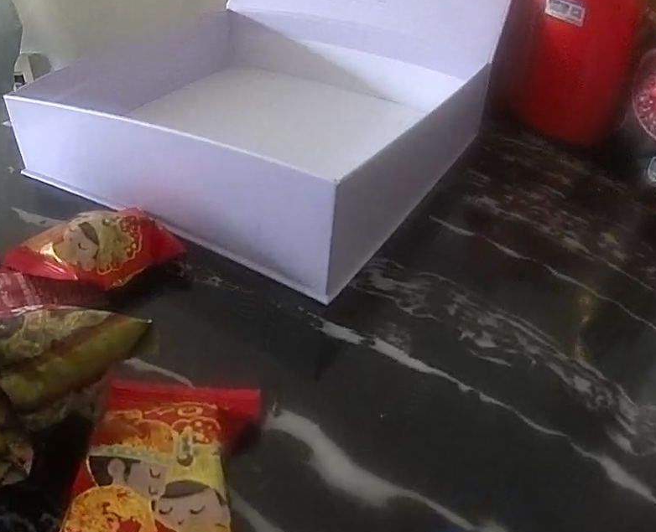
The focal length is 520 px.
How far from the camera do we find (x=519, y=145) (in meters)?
0.370

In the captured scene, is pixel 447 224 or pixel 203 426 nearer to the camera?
pixel 203 426

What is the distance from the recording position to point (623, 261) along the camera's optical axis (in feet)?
0.906

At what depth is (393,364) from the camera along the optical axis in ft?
0.648

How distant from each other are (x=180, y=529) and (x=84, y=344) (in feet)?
0.191

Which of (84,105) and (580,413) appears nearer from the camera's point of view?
(580,413)

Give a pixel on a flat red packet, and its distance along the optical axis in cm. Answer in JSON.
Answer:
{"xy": [153, 495], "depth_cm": 12.9}

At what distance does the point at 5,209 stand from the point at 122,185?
8.6 centimetres

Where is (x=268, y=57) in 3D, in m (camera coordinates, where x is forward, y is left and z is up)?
(0.418, 0.042, 0.181)

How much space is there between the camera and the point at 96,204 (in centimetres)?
26.6

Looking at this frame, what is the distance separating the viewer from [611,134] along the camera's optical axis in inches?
15.04

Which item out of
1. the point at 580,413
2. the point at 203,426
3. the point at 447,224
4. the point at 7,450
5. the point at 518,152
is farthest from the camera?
the point at 518,152

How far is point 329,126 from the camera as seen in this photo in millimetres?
343

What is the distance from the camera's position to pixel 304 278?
217mm

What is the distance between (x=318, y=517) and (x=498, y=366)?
0.100 meters

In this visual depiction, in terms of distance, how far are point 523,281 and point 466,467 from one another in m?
0.113

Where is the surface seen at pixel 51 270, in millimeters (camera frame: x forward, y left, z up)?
(181, 106, 2)

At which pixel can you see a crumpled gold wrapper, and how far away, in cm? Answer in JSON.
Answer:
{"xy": [31, 386], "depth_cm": 12.0}

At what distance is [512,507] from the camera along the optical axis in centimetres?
15.6
